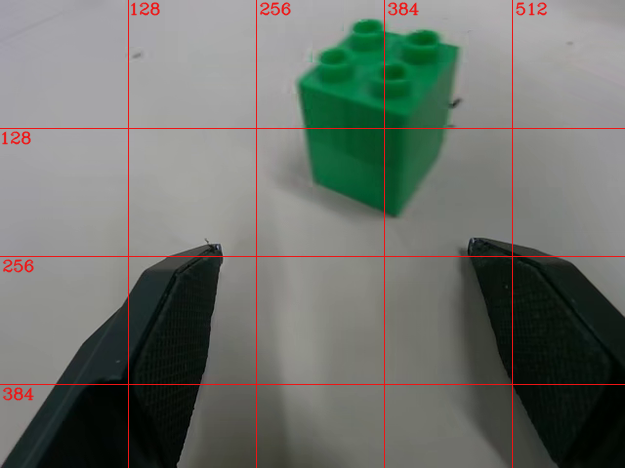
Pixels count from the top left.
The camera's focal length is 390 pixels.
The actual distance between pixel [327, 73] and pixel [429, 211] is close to two inches.
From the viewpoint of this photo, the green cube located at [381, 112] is four inches away.
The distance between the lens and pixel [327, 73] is four inches.
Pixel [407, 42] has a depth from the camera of four inches.
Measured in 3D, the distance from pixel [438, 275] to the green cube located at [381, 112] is two inches.
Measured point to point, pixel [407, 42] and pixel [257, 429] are four inches apart.
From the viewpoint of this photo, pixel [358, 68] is four inches away.
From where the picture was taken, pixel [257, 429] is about three inches away.
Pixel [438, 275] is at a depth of four inches.
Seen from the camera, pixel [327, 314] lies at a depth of four inches.
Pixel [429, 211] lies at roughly five inches from the camera.
